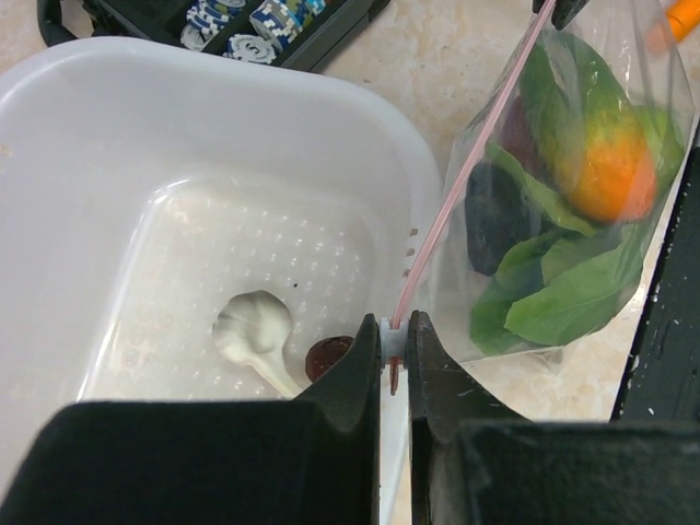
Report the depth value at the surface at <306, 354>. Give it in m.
0.37 m
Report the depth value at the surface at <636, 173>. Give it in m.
0.22 m
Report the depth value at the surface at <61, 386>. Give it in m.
0.39 m
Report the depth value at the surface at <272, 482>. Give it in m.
0.03 m
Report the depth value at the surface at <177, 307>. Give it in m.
0.41 m
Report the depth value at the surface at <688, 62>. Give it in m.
0.42 m
